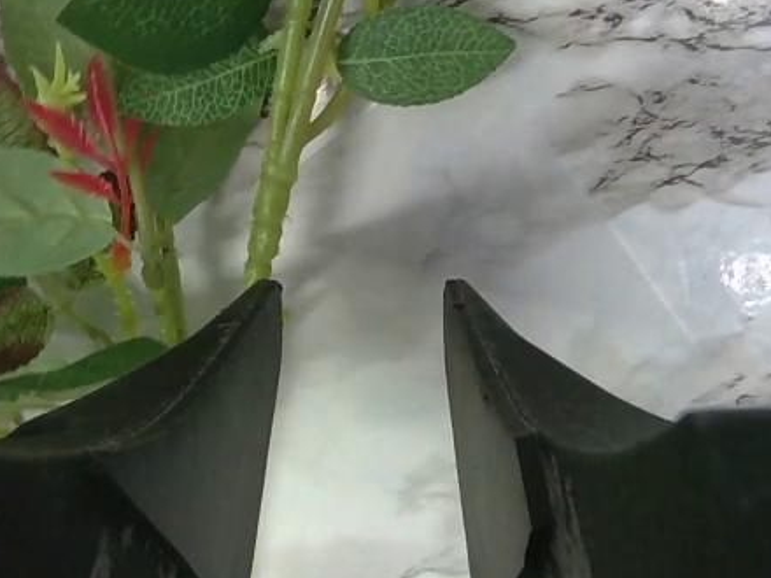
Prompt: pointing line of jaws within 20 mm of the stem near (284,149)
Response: No

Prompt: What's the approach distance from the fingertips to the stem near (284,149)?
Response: About 16 mm

